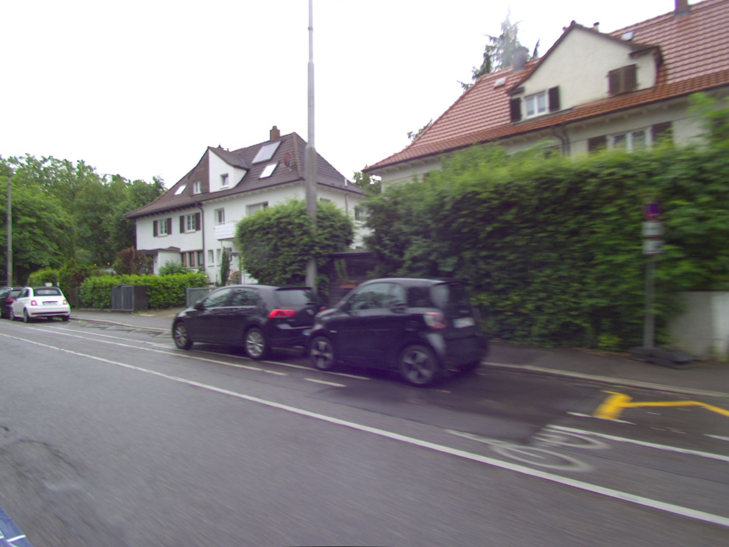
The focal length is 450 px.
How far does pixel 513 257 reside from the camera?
9257mm

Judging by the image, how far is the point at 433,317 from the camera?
21.0ft

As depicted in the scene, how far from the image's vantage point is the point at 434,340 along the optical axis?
20.7 ft

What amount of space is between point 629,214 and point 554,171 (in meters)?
1.50

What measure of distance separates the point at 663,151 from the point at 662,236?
1363mm

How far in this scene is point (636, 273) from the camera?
7747 mm

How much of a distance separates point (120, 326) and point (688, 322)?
17.0 m

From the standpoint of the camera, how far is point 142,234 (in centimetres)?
3714

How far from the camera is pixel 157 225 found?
117ft

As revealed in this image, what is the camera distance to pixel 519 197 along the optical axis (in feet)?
29.0

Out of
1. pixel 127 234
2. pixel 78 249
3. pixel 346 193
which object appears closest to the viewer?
pixel 346 193

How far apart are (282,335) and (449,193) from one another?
175 inches

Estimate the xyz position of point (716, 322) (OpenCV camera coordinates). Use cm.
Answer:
(561, 75, 760)

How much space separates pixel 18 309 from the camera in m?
18.8

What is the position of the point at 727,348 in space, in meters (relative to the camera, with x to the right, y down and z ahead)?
(5.75, 1.15, 7.56)

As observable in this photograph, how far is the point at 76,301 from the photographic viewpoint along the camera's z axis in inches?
984

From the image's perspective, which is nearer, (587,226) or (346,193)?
(587,226)

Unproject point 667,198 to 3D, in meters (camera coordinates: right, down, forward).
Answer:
(4.83, -1.17, 7.55)

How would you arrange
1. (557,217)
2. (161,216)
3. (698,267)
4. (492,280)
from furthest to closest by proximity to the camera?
(161,216) → (492,280) → (557,217) → (698,267)

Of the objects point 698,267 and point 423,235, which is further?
point 423,235

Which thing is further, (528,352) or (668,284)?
(528,352)

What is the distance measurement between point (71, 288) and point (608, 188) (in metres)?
28.1

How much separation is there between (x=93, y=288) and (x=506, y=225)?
2252 cm
